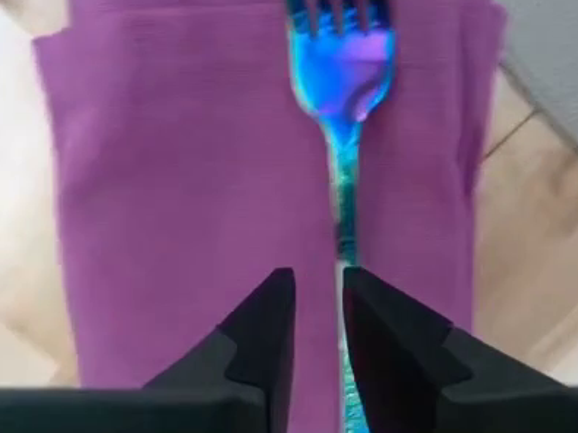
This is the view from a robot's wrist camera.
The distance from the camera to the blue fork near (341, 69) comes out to 12.6 cm.
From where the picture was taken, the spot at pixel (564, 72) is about 13.2 cm away.
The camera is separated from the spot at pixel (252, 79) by 13.1 cm.
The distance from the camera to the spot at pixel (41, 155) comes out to 13.7 cm.
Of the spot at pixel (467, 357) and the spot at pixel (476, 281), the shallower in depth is the spot at pixel (467, 357).
